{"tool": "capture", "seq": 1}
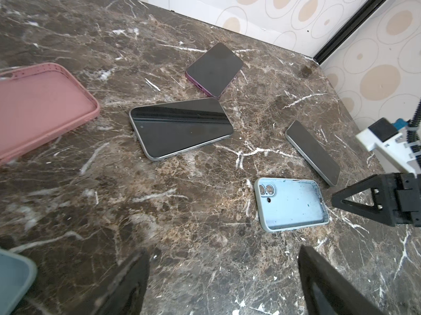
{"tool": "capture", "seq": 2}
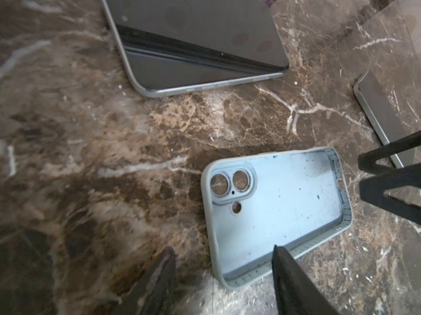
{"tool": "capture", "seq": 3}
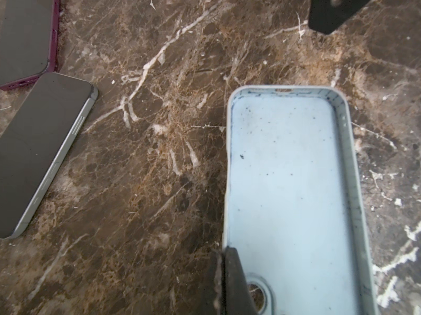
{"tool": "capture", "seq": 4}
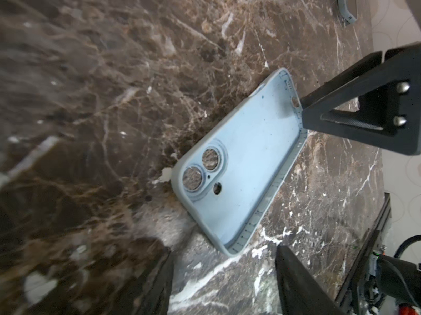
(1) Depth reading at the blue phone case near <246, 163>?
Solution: approx. 13.7 cm
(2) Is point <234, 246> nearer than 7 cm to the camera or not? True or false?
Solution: false
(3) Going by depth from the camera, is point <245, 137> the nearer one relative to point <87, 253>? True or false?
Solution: false
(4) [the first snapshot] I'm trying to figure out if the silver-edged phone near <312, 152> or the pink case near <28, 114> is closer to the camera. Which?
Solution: the pink case
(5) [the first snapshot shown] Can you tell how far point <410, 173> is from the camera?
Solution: approx. 21.6 cm
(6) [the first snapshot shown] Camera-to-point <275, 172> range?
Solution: approx. 30.3 cm
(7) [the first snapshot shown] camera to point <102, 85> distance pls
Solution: approx. 23.8 cm
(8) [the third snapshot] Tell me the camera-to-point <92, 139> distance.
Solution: approx. 17.9 cm
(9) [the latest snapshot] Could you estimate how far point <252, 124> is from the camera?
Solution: approx. 14.2 cm
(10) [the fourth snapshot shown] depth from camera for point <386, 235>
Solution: approx. 43.7 cm
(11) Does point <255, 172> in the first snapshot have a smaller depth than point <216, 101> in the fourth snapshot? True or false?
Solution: false
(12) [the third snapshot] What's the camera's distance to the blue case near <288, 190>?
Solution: approx. 12.4 cm
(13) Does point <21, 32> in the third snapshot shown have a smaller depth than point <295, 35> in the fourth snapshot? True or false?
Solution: false
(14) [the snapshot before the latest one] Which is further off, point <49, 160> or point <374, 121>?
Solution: point <49, 160>
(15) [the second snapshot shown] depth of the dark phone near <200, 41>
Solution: approx. 13.0 cm
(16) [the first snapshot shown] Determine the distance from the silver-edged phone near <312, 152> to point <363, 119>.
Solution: approx. 41.6 cm
